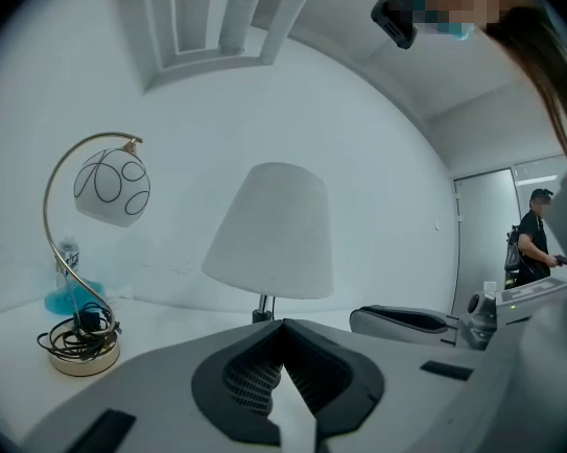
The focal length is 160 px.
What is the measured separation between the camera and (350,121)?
0.80 m

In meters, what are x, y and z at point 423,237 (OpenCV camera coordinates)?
(1.105, 0.065, 0.995)

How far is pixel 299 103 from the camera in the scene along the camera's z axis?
0.68 metres

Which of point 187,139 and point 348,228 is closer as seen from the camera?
point 187,139

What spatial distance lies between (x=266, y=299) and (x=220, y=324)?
0.973ft

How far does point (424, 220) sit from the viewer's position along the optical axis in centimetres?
102.3

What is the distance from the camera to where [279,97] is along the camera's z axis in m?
0.65

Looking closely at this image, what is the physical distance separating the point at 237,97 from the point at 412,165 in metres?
1.35

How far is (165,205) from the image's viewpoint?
448mm

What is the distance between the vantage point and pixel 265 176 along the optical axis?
0.670 ft

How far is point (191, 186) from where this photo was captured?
1.588 ft

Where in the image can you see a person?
(533, 238)

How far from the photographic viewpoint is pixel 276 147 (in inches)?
23.97

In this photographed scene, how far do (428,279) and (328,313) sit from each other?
3.744ft

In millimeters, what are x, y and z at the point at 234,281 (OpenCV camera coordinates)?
(-51, 56, 153)

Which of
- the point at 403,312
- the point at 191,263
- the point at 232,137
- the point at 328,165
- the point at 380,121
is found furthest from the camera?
the point at 380,121

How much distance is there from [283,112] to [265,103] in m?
0.09

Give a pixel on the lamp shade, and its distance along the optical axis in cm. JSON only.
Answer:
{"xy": [267, 232], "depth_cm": 17.0}

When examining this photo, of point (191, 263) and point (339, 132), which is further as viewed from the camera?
point (339, 132)
